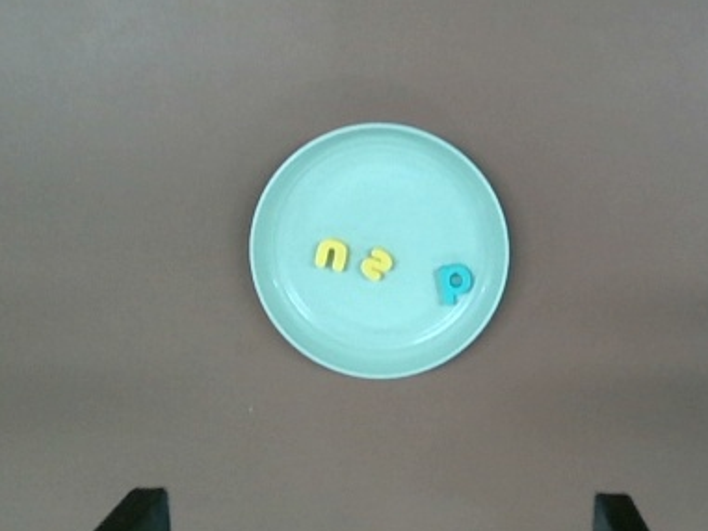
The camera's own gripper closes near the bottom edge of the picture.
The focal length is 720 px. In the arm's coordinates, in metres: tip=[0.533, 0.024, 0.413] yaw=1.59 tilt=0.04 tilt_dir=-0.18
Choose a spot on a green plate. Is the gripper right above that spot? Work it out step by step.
Green plate: pixel (376, 182)
Going straight down, the gripper lands at: (420, 244)
Gap right in the image ≈ -0.033 m
Gap up in the image ≈ 0.050 m
Image right, in the arm's axes = (cos(yaw), sin(yaw)) = (cos(1.59), sin(1.59)) = (-0.019, 1.000)
Image up, in the arm's axes = (-sin(yaw), cos(yaw)) = (-1.000, -0.019)
Move = gap right * image right + gap up * image up = -0.033 * (-0.019, 1.000) + 0.050 * (-1.000, -0.019) = (-0.049, -0.034) m
Goal = tip + move = (0.533, 0.024) + (-0.049, -0.034) = (0.484, -0.010) m
Distance to move = sqrt((-0.049)^2 + (-0.034)^2) = 0.060 m
Lined up (within 0.02 m)? 0.060 >= 0.02, so no
